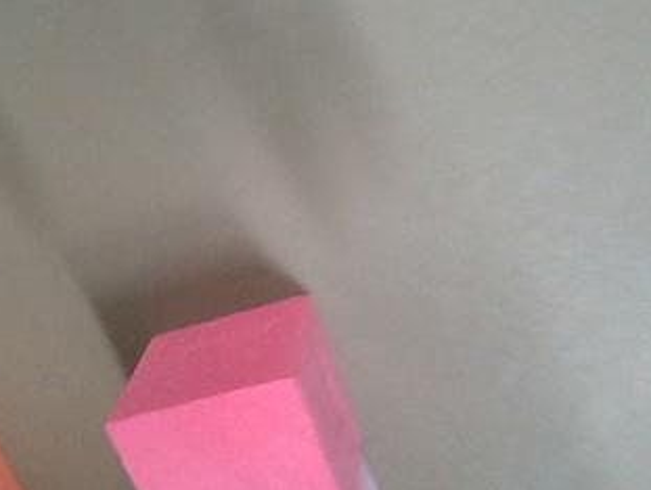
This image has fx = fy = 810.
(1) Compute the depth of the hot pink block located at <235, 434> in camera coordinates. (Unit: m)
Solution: 0.222 metres.
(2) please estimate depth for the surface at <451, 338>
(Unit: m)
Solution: 0.282 metres.
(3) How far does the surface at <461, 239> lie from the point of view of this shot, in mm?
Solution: 270 millimetres.
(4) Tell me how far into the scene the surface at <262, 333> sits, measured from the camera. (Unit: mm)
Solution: 254 millimetres.
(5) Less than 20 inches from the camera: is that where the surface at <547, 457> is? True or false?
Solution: True.
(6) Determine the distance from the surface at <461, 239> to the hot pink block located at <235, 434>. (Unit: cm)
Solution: 10.1 centimetres.
